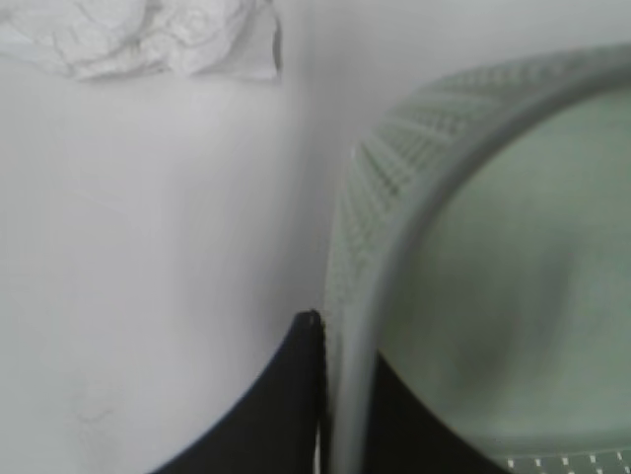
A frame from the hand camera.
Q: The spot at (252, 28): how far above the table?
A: about 0.021m
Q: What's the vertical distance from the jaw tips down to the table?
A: about 0.100m
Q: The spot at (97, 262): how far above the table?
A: about 0.000m
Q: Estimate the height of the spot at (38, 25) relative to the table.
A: about 0.019m
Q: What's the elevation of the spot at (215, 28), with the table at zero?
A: about 0.024m
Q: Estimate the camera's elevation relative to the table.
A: about 0.200m
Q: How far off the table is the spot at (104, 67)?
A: about 0.016m
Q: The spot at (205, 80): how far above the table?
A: about 0.000m
